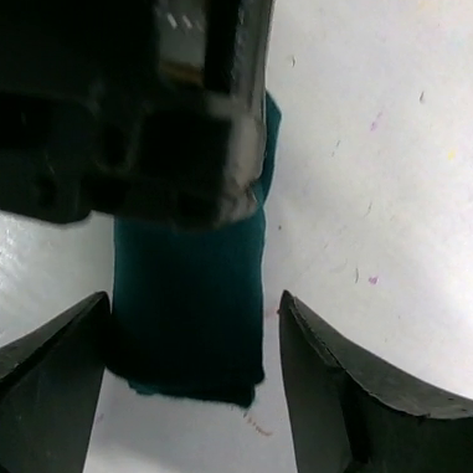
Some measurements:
- What's the depth to the teal sock at x=188, y=306?
- 12.4 cm
